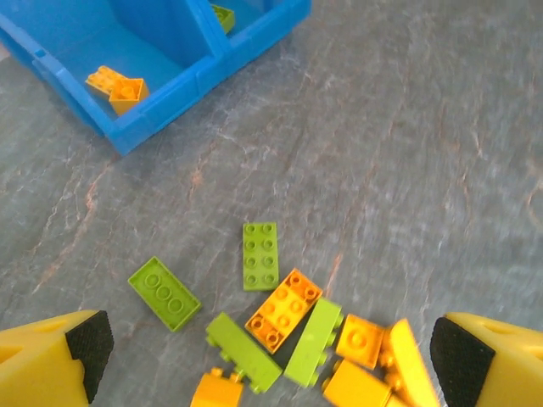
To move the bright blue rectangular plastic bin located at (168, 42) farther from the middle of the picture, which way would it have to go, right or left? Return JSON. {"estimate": "left"}
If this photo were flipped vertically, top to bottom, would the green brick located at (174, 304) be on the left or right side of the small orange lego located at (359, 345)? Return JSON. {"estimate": "left"}
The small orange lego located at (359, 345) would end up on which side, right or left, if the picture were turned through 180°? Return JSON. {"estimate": "left"}
